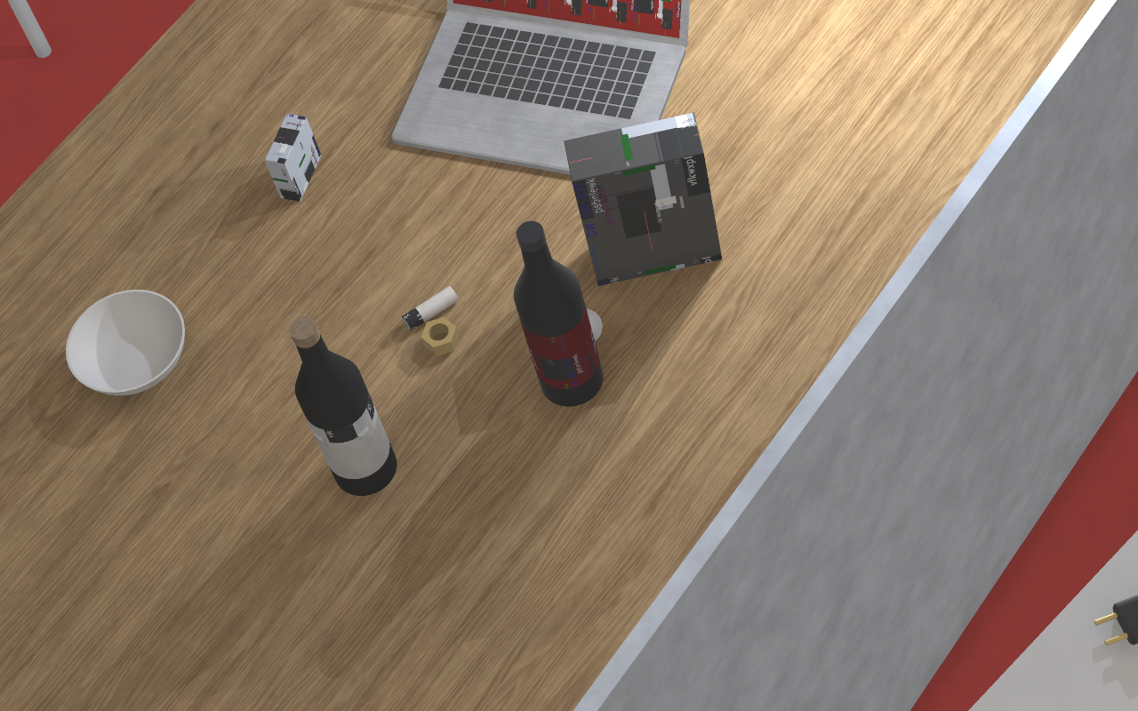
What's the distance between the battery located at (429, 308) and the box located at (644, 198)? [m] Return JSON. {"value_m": 0.31}
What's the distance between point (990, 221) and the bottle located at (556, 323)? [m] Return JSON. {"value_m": 0.49}
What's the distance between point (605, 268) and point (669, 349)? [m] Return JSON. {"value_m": 0.13}
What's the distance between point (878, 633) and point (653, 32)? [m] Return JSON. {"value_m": 0.82}
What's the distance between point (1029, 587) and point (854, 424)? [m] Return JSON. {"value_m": 0.90}
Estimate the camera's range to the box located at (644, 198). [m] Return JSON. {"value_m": 2.77}
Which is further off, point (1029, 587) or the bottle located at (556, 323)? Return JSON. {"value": "point (1029, 587)"}
